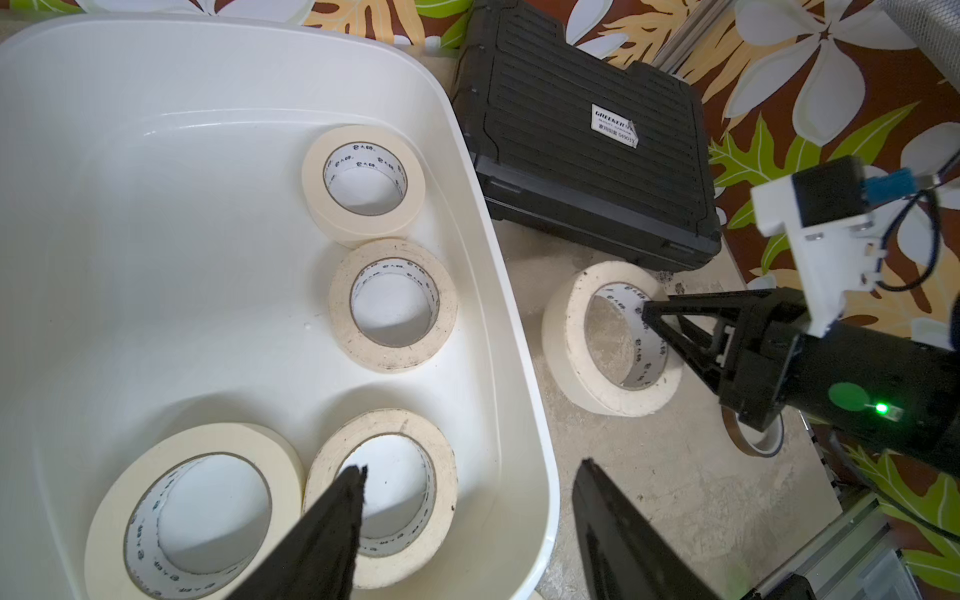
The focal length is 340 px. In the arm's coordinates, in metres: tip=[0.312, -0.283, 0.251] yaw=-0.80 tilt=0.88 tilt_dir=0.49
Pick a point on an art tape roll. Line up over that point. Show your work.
Art tape roll: at (128, 567)
Where the gripper would land: (392, 450)
Error right in the picture ~ -0.157 m
Error up in the picture ~ -0.058 m
Picture right, in the arm's axes = (cos(yaw), sin(yaw)) = (cos(-0.80), sin(-0.80)) = (0.697, -0.717)
Picture up, in the arm's axes = (-sin(yaw), cos(yaw)) = (0.717, 0.697)
Move = error right * picture right + error up * picture up = -0.157 * (0.697, -0.717) + (-0.058) * (0.717, 0.697) = (-0.151, 0.072) m
Goal = tip + move = (0.312, -0.283) + (-0.151, 0.072) = (0.161, -0.211) m
Length of the move = sqrt((-0.151)**2 + 0.072**2) = 0.167 m
Lined up to begin with (within 0.02 m)? 0.167 >= 0.02, so no
